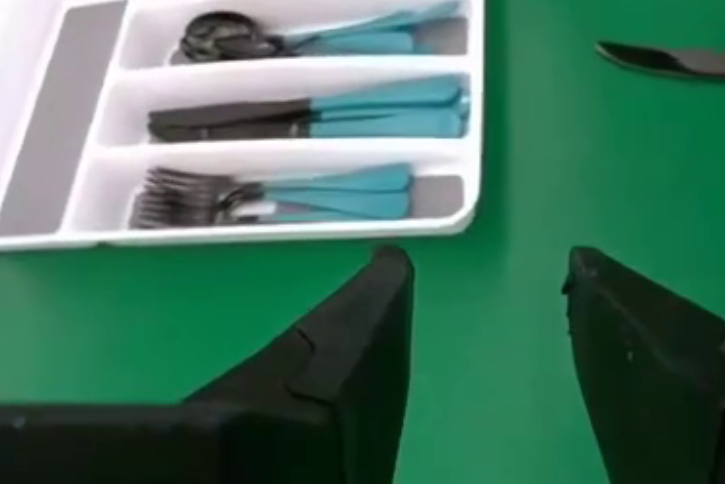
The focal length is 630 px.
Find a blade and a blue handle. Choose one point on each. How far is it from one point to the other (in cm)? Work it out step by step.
Blade: pixel (679, 63), depth ≈ 38.6 cm
Blue handle: pixel (419, 92), depth ≈ 40.7 cm
Difference in the image plane ≈ 16.0 cm
Depth difference = 40.7 - 38.6 = 2.1 cm
Distance = √(difference in the image plane² + depth difference²) = √(16.0² + 2.1²) = 16.1 cm
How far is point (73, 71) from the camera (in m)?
0.505
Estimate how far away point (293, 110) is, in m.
0.427
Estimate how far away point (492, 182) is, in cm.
38.4
